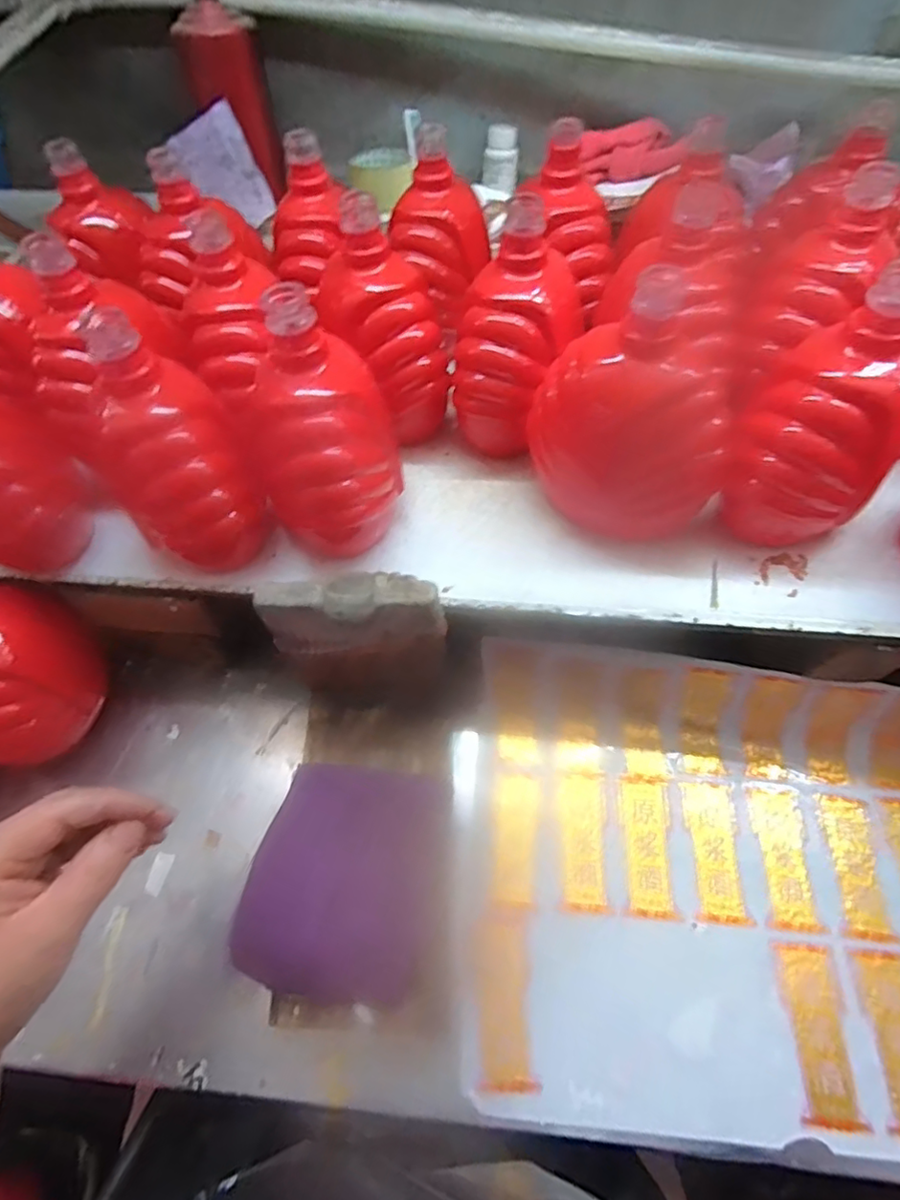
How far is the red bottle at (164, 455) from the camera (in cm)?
37.6
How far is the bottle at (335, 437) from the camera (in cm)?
38.4
